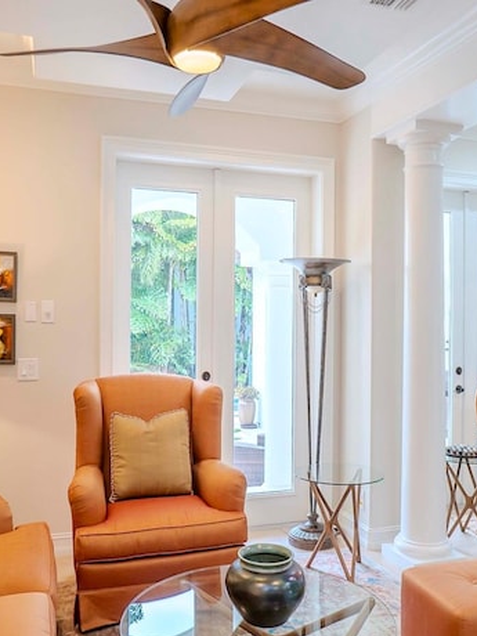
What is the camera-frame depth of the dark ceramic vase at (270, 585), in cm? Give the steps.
Edge pixels: (265, 542), (265, 628)
Real size across the line of sight ≈ 26.1 cm
Size in the image = 628 - 542 = 86 px
Focal length ≈ 590 px
Distance = focal length * real size / size in the image = 590 * 26.1 / 86 = 179.1 cm
